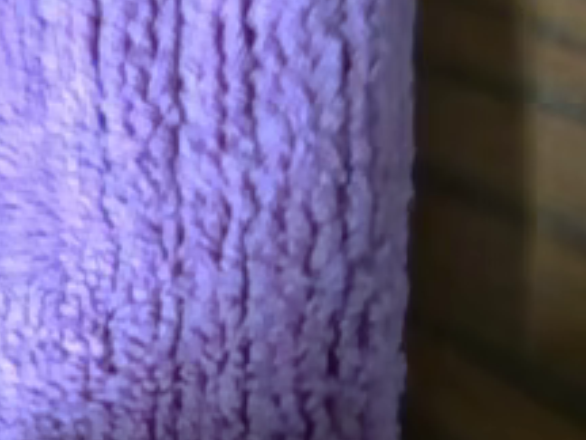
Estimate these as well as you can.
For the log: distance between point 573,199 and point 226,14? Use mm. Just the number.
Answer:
42
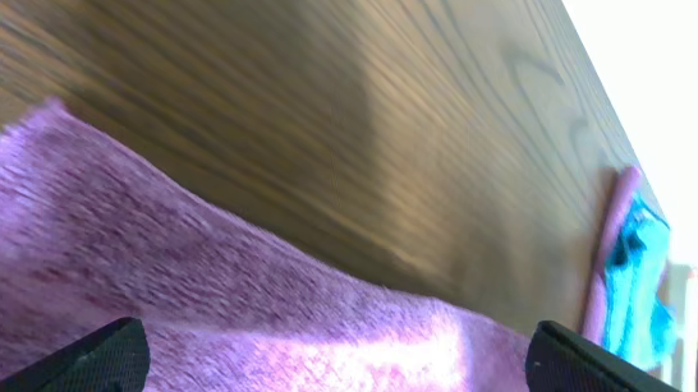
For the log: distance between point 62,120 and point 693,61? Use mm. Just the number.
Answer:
532
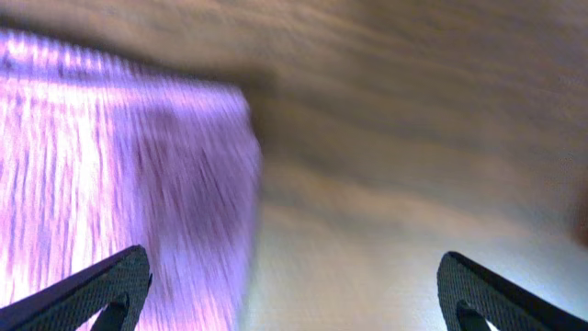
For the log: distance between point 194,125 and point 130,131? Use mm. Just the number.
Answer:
25
